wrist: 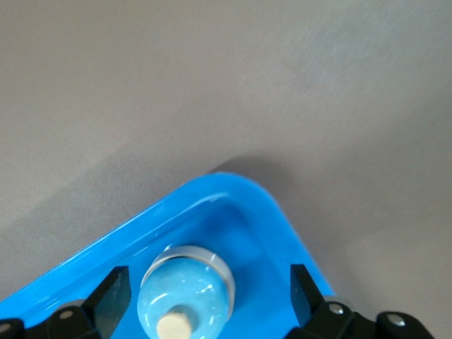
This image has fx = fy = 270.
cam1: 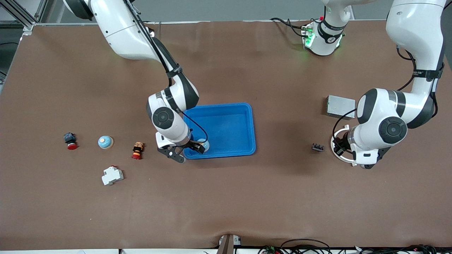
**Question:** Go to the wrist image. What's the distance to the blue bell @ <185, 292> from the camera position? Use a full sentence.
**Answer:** From the lens, the blue bell @ <185, 292> is about 160mm away.

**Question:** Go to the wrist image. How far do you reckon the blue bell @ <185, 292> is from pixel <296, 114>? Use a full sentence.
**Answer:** Between the blue bell @ <185, 292> and pixel <296, 114>, the distance is 128mm.

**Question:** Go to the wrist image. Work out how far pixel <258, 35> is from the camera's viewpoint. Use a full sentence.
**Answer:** The scene depth at pixel <258, 35> is 169mm.

